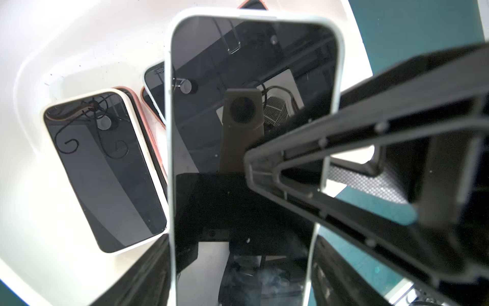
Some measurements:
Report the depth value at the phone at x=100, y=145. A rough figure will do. 0.16 m from the camera.
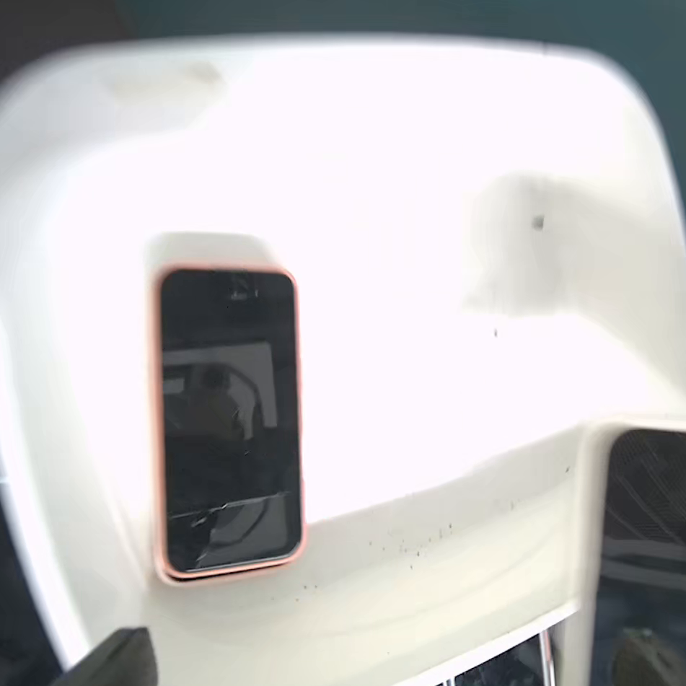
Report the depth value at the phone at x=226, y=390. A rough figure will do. 0.25 m from the camera.
